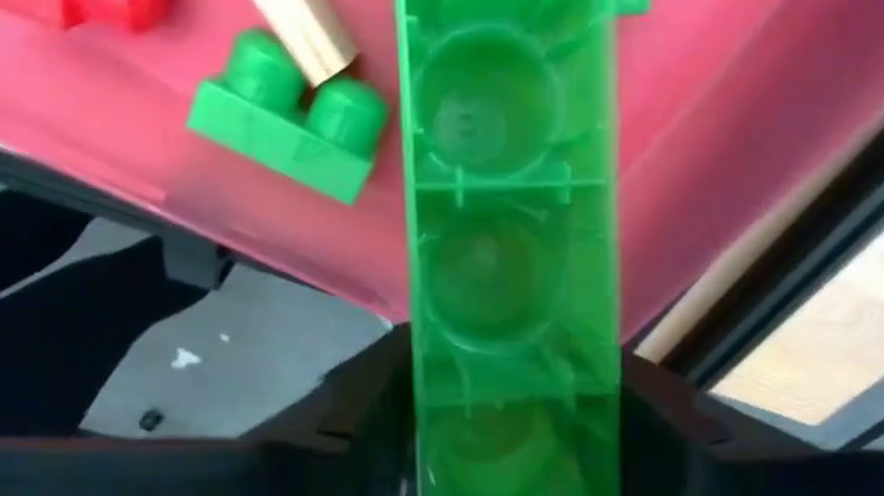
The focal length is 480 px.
> Where would the red tray at x=806, y=120 land, bottom or top, once the image is given a quarter-turn counterclockwise?
top
> Which way should I slide the picture under the crop box to centre the red tray at x=806, y=120, left or right?
left
